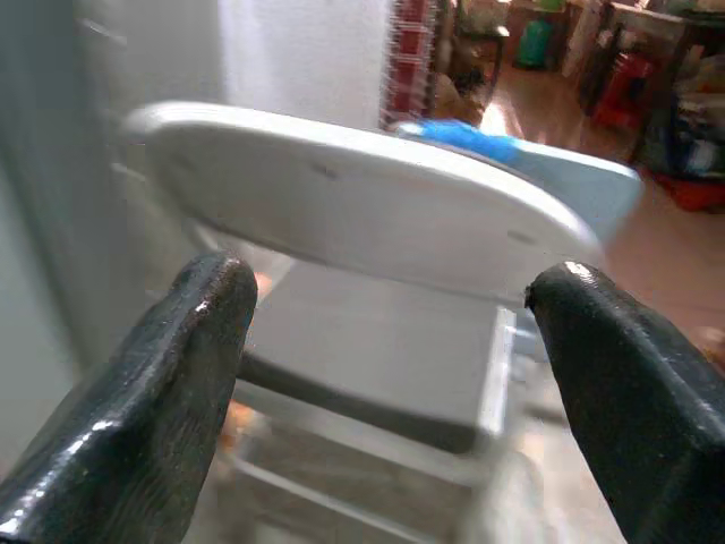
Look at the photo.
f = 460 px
<question>Camera-wise, the spot at pixel 289,385 or the spot at pixel 212,422, which is closer?</question>
<answer>the spot at pixel 212,422</answer>
<question>Give the depth of the spot at pixel 544,338 relative to the camera.</question>
<answer>9.8 centimeters</answer>
<question>Identify whichever of the spot at pixel 440,441 and the spot at pixel 511,256 lies farther from the camera.</question>
<answer>the spot at pixel 440,441</answer>
<question>Distance of the spot at pixel 544,338 relative to the spot at pixel 423,423?</question>
<answer>52.0 centimeters</answer>
<question>What's the straight distance from the spot at pixel 289,385 over to the spot at pixel 440,441?</question>
<answer>20.9 centimeters</answer>
